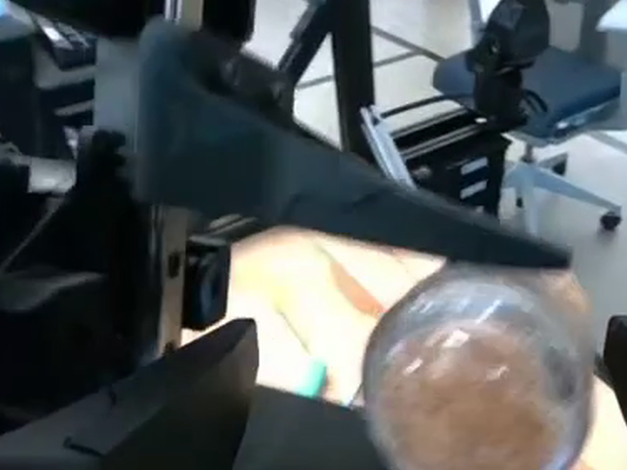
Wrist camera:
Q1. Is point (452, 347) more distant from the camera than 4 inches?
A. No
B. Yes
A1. A.

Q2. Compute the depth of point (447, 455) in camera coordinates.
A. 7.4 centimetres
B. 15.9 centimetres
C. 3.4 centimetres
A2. A.

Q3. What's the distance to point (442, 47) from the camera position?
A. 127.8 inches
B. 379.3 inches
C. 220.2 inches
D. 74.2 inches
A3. A.

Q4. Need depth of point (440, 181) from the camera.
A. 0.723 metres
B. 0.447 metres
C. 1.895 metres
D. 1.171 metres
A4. A.

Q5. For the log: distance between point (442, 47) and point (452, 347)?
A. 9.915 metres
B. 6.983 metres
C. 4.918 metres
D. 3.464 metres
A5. D.

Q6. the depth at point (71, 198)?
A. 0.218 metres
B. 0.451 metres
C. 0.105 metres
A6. C.

